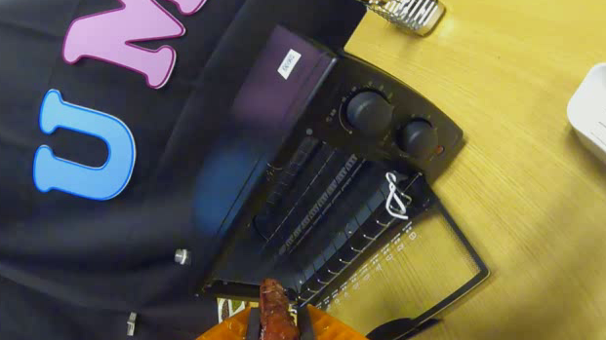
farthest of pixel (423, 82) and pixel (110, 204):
pixel (110, 204)
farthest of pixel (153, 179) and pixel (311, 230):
pixel (153, 179)
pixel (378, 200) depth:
338 millimeters
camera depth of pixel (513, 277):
214 millimeters
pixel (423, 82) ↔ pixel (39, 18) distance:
851 millimeters
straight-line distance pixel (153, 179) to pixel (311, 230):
547 millimeters
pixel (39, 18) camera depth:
484 millimeters
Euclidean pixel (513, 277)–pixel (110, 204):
918 millimeters
